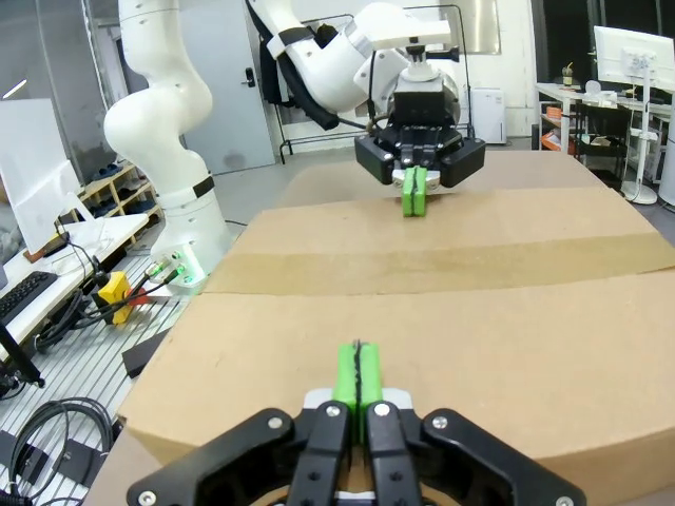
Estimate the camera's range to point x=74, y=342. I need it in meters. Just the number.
0.628
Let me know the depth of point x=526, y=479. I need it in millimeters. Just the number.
71
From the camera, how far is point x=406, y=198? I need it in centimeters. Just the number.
28.3
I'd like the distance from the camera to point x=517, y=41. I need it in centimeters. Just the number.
312.9
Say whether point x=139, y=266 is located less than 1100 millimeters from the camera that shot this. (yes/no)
yes
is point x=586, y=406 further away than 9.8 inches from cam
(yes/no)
no
